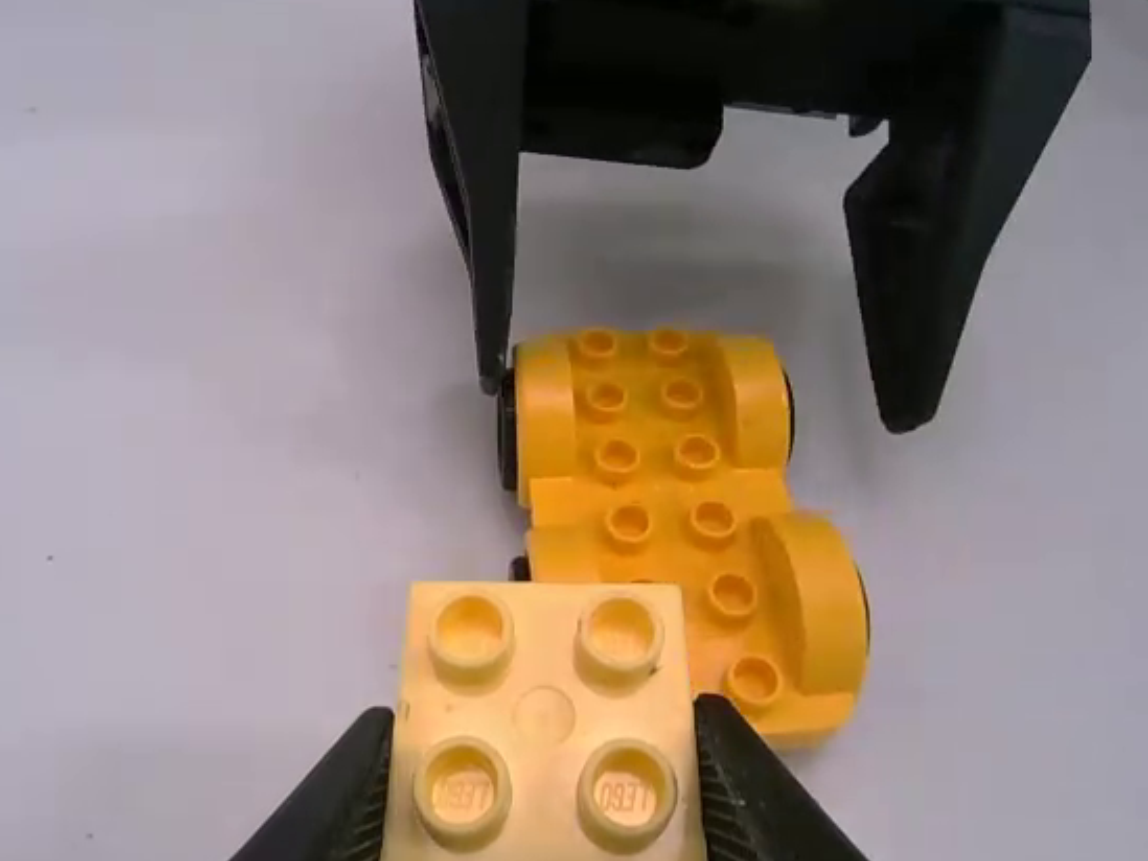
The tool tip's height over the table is 5.4 cm.
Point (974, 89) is 7.5 cm above the table.
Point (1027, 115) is 7.4 cm above the table.
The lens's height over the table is 15.0 cm.
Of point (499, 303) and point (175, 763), point (175, 763) is lower.
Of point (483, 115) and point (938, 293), point (483, 115) is higher.
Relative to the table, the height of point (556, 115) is 5.2 cm.
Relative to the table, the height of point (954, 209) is 6.0 cm.
